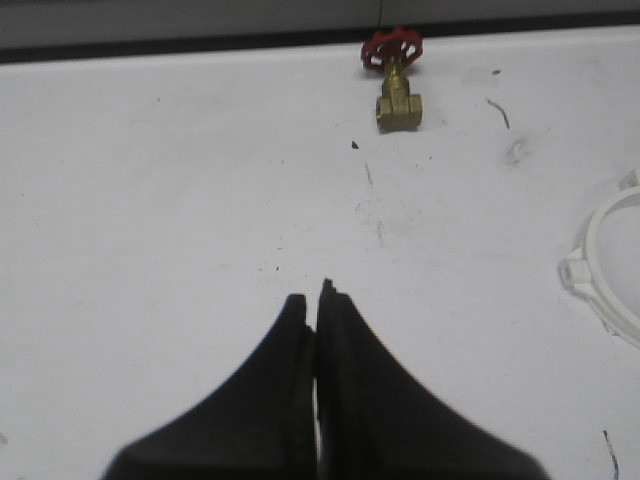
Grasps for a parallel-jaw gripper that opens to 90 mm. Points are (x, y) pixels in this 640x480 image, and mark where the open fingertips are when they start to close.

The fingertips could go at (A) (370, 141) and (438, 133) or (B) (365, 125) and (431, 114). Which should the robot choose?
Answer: B

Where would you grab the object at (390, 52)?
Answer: [[348, 64], [433, 51]]

